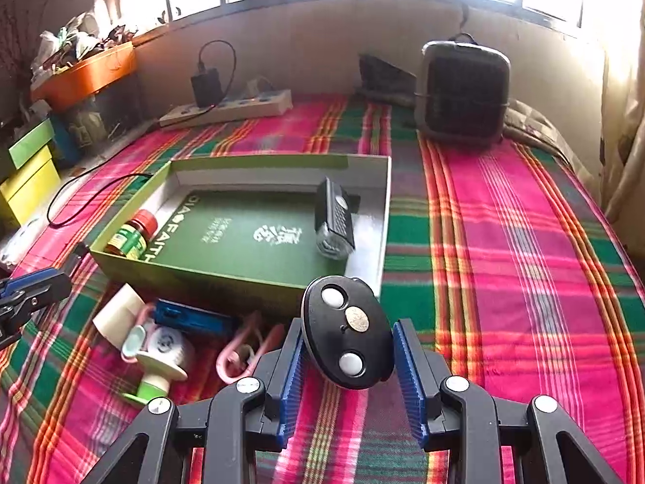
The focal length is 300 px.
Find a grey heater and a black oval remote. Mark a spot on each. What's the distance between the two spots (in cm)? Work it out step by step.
Grey heater: at (462, 92), depth ≈ 30.1 cm
Black oval remote: at (345, 332), depth ≈ 10.7 cm
Difference in the image plane ≈ 25.6 cm
Depth difference = 30.1 - 10.7 = 19.4 cm
Distance = √(difference in the image plane² + depth difference²) = √(25.6² + 19.4²) = 32.1 cm
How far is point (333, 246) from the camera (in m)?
0.208
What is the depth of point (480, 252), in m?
0.220
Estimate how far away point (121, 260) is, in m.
0.179
